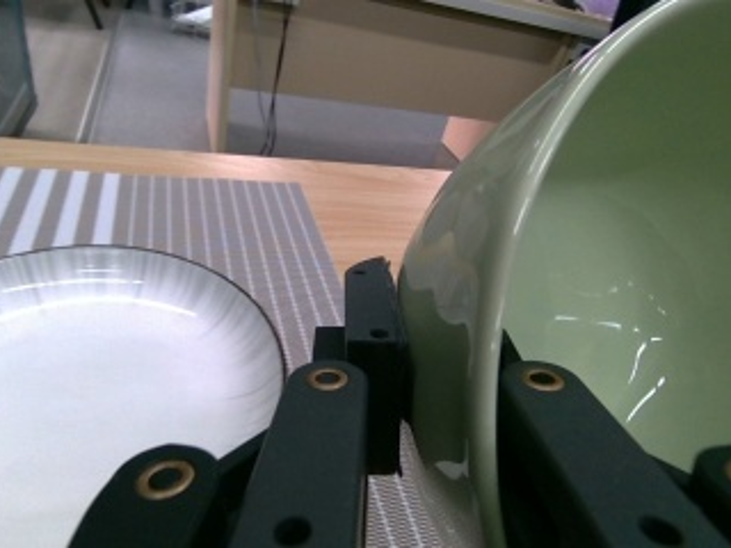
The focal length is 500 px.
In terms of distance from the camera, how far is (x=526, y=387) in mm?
70

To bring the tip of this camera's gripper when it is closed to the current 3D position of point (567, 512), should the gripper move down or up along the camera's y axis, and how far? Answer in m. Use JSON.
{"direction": "down", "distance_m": 0.018}

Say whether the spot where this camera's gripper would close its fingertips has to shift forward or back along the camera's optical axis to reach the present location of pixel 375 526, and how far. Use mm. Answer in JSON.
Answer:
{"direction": "forward", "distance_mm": 109}

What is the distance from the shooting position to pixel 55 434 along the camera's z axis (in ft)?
0.708

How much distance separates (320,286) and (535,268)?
0.211m

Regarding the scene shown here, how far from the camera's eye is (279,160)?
1.605 feet

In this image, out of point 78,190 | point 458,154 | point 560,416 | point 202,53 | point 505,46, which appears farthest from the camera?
point 202,53

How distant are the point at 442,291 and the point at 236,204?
353 millimetres

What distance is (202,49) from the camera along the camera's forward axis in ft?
9.323

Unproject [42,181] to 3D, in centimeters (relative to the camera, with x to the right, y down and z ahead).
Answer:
(-24.3, -7.0, 36.8)

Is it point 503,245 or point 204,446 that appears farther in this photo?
point 204,446

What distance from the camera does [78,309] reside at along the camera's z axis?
0.267m

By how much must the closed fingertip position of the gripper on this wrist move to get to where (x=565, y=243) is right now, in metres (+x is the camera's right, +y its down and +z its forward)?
(0.055, -0.017, 0.045)

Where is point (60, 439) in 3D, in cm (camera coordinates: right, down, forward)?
(-13.4, 7.3, 21.5)

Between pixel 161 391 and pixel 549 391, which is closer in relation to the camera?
pixel 549 391

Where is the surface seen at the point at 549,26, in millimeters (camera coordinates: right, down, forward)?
(633, -854, 1704)

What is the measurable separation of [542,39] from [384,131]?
33.78 inches

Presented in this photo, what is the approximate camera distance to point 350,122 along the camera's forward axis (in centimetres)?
238.0

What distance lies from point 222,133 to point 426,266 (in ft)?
5.735

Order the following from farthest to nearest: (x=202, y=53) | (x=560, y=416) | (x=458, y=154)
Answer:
(x=202, y=53) > (x=458, y=154) > (x=560, y=416)

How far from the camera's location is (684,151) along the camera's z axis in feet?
0.476

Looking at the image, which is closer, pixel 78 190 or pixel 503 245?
pixel 503 245

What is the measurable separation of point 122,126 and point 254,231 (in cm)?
177.0

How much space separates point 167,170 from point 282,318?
20.1 centimetres

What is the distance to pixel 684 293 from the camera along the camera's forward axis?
16.7 cm

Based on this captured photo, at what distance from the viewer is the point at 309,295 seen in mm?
337

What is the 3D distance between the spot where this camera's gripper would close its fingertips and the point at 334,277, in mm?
248
